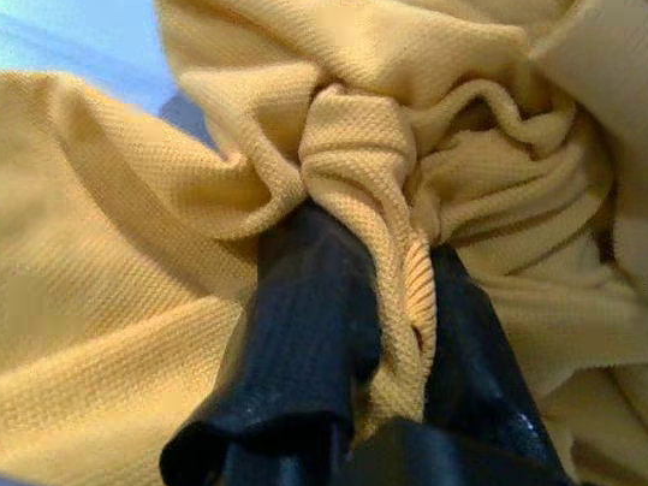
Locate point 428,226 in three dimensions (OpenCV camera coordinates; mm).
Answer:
(17, -3, 80)

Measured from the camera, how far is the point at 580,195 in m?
0.08

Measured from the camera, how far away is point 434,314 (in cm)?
6.5

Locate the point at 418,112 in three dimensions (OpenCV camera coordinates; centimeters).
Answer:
(1.5, -2.1, 7.7)

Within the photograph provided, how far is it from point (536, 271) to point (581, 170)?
1.8 centimetres

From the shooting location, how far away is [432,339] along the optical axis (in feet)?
0.21

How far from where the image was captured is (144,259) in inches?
3.43

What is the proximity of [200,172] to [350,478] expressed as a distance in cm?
4.9

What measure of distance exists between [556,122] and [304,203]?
0.04m

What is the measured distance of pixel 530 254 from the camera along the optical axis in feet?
0.28

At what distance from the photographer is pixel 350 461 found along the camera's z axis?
6.8cm

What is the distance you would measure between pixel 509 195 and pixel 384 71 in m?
0.03

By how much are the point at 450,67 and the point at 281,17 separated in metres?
0.03

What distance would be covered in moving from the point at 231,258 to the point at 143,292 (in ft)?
0.05

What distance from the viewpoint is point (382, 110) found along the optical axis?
0.238ft

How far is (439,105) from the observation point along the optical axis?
7.7cm

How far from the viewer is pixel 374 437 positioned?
2.69 inches

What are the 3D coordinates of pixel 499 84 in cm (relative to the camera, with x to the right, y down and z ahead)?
(2.8, -2.5, 7.7)
